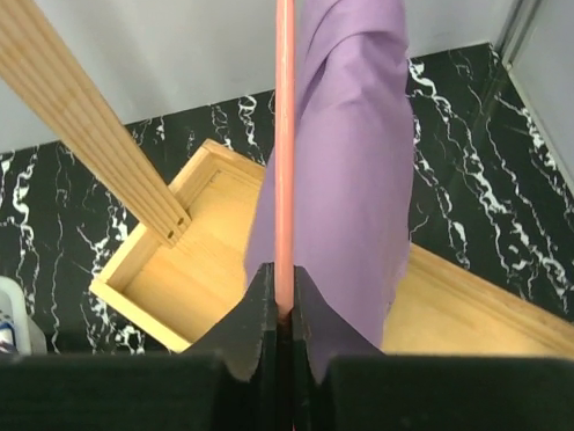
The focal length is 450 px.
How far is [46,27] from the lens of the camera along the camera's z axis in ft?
0.98

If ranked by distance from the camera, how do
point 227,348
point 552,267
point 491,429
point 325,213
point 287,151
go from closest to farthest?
point 491,429 < point 227,348 < point 287,151 < point 325,213 < point 552,267

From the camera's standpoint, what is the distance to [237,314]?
0.328ft

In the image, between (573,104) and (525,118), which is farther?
(525,118)

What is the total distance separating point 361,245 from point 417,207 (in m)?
0.38

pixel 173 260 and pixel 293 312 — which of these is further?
pixel 173 260

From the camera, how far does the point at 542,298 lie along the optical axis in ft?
1.67

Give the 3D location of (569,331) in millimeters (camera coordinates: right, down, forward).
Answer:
(287, 118, 453)

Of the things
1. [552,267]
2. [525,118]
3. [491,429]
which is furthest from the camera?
[525,118]

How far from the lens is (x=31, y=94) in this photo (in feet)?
1.03

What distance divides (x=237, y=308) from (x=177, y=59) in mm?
560

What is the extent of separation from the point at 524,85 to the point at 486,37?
0.10 meters

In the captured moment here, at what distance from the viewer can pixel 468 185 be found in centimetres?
57.9

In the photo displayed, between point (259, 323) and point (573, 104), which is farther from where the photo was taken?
point (573, 104)

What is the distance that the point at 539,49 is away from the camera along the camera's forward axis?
0.60m

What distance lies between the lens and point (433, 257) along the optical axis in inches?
19.38

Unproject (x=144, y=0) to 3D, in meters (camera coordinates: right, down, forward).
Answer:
(-0.162, -0.243, 0.511)

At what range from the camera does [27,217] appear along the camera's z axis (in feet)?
2.08

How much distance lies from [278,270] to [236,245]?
466 mm

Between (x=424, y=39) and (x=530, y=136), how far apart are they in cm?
20.2

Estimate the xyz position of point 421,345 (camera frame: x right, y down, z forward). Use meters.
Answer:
(0.149, 0.144, 0.497)

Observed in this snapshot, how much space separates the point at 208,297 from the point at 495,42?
55.7 centimetres

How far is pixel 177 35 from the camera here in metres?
0.56
